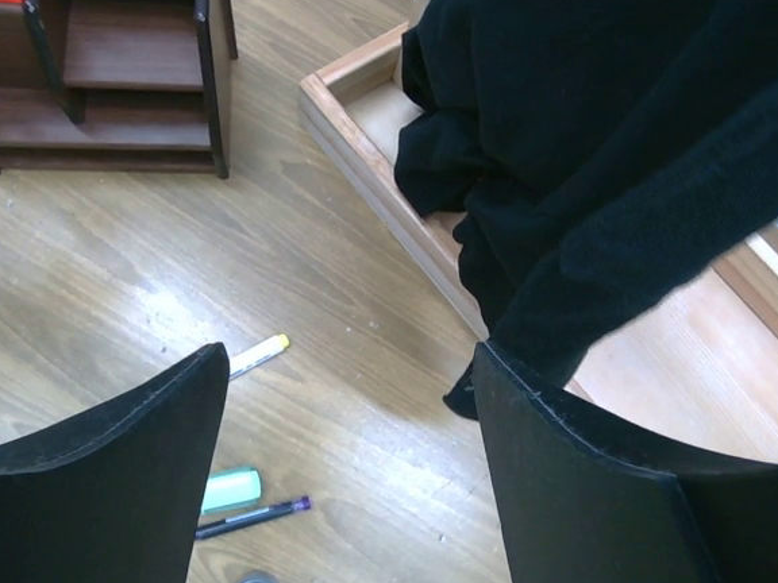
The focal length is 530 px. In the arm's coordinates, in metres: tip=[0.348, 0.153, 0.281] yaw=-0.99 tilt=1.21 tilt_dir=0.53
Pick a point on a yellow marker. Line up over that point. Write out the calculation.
Yellow marker: at (272, 347)
Spot straight below the gripper: (312, 429)
Error right in the picture ≈ -0.031 m
Error up in the picture ≈ 0.060 m
Picture right, in the arm's axes = (cos(yaw), sin(yaw)) = (cos(-0.99), sin(-0.99)) = (0.549, -0.836)
Picture up, in the arm's axes = (-sin(yaw), cos(yaw)) = (0.836, 0.549)
Move = error right × picture right + error up × picture up = -0.031 × (0.549, -0.836) + 0.060 × (0.836, 0.549) = (0.033, 0.059) m
Goal = tip + move = (0.348, 0.153) + (0.033, 0.059) = (0.381, 0.212) m
Distance to move = √(0.033² + 0.059²) = 0.068 m
Already lined up (within 0.02 m)? 0.068 ≥ 0.02, so no
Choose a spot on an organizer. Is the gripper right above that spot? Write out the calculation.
Organizer: at (103, 73)
Spot straight below the gripper: (312, 429)
Error right in the picture ≈ -0.152 m
Error up in the picture ≈ 0.229 m
Picture right, in the arm's axes = (cos(yaw), sin(yaw)) = (cos(-0.99), sin(-0.99)) = (0.549, -0.836)
Picture up, in the arm's axes = (-sin(yaw), cos(yaw)) = (0.836, 0.549)
Move = error right × picture right + error up × picture up = -0.152 × (0.549, -0.836) + 0.229 × (0.836, 0.549) = (0.108, 0.253) m
Goal = tip + move = (0.348, 0.153) + (0.108, 0.253) = (0.456, 0.406) m
Distance to move = √(0.108² + 0.253²) = 0.275 m
Lined up (within 0.02 m)? 0.275 ≥ 0.02, so no
